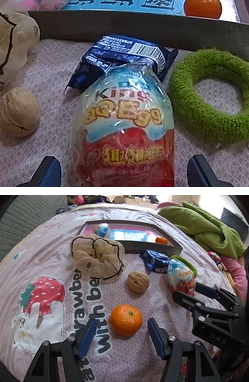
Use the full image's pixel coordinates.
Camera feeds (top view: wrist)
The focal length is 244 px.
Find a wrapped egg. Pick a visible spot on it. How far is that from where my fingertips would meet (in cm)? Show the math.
Where the fingertips would meet: at (128, 163), depth ~ 12.9 cm
Wrapped egg: at (124, 136), depth ~ 10.4 cm
Ahead = object depth - fingertip depth = 10.4 - 12.9 = -2.5 cm
Right of the fingertips ~ -0.2 cm
Down from the fingertips ~ -1.9 cm
Total distance = sqrt(ahead**2 + right**2 + down**2) = sqrt((-2.5)**2 + (-0.2)**2 + (-1.9)**2) = 3.1 cm
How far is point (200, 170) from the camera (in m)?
0.10
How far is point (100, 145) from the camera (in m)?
0.10
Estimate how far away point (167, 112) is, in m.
0.12
